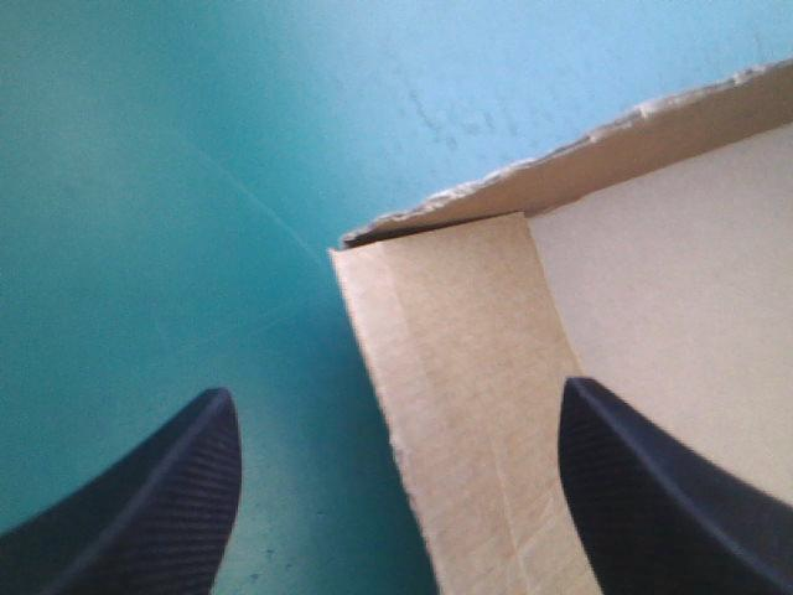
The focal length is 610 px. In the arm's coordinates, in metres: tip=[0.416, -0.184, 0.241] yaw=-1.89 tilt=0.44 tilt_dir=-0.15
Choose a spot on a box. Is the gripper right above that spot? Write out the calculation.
Box: at (623, 259)
Going straight down, the gripper lands at: (425, 361)
Offset right in the picture ~ 0.087 m
Offset up in the picture ~ 0.042 m
Picture right, in the arm's axes = (cos(yaw), sin(yaw)) = (cos(-1.89), sin(-1.89)) = (-0.314, -0.949)
Picture up, in the arm's axes = (-sin(yaw), cos(yaw)) = (0.949, -0.314)
Move = offset right * picture right + offset up * picture up = 0.087 * (-0.314, -0.949) + 0.042 * (0.949, -0.314) = (0.013, -0.096) m
Target = tip + move = (0.416, -0.184) + (0.013, -0.096) = (0.429, -0.280) m
Length of the move = sqrt(0.013**2 + (-0.096)**2) = 0.097 m
Lined up (within 0.02 m)? 0.097 >= 0.02, so no
